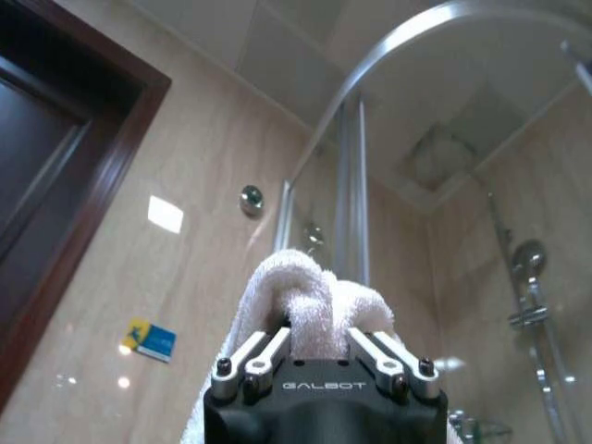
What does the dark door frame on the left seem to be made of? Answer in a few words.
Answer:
Dark reddish-brown wood
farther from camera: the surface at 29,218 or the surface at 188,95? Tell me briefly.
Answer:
Farther: the surface at 188,95
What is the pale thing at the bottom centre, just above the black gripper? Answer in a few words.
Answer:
A white towel
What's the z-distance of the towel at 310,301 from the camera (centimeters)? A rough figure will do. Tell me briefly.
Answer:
Estimated at 17 cm.
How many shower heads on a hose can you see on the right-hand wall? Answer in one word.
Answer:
One
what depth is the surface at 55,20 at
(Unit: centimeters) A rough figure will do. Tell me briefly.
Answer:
Approximately 100 cm.
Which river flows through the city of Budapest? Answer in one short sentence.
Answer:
The Danube flows through Budapest.
